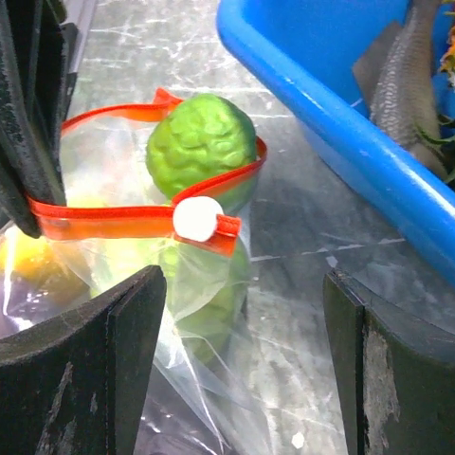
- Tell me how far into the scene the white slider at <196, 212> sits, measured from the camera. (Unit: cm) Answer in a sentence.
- The white slider at <196, 212> is at a depth of 14.1 centimeters.
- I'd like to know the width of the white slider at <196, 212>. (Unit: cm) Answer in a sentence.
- The real width of the white slider at <196, 212> is roughly 1.6 centimeters.
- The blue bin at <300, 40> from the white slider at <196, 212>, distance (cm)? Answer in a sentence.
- The blue bin at <300, 40> and the white slider at <196, 212> are 18.1 centimeters apart.
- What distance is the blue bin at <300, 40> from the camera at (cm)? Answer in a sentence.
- The range from the camera to the blue bin at <300, 40> is 27.0 centimeters.
